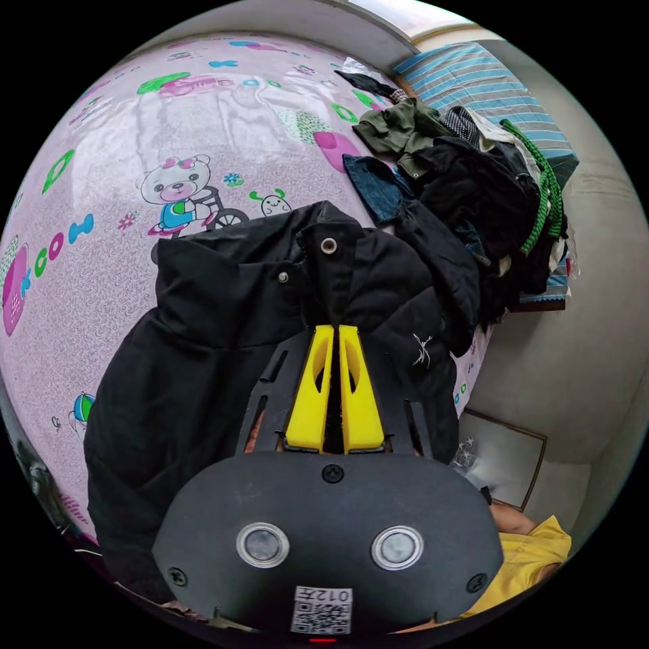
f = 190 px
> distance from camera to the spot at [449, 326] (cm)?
approx. 40.7 centimeters
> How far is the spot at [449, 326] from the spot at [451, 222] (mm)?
approx. 330 millimeters
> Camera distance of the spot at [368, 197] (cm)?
approx. 35.0 centimeters
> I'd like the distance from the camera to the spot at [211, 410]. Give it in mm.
approx. 170 millimeters
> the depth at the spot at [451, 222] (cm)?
approx. 45.0 centimeters
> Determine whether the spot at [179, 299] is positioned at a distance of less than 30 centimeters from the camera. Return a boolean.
true
